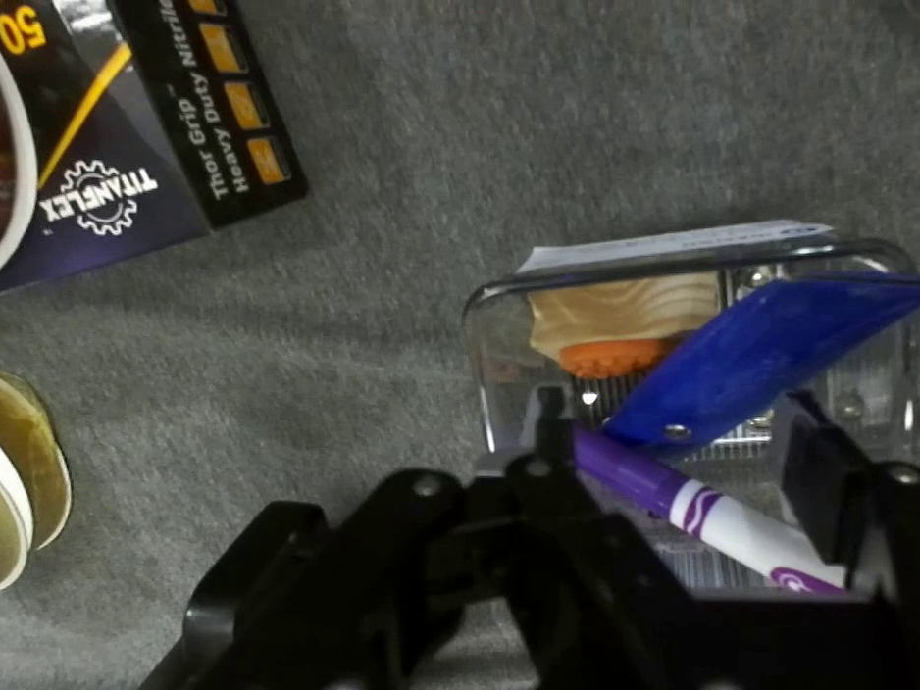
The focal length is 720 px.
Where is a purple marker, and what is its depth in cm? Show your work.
Pixel: (743, 532)
Edges: (693, 535), (718, 491)
Size in the image = √((718 − 693)² + (535 − 491)²) = 51 px
True size ≈ 1.4 cm
Distance = focal length × true size / size in the image = 720 × 1.4 / 51 = 19.8 cm
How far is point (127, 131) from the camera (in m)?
0.19
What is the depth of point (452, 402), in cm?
27.1
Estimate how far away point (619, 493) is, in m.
0.21
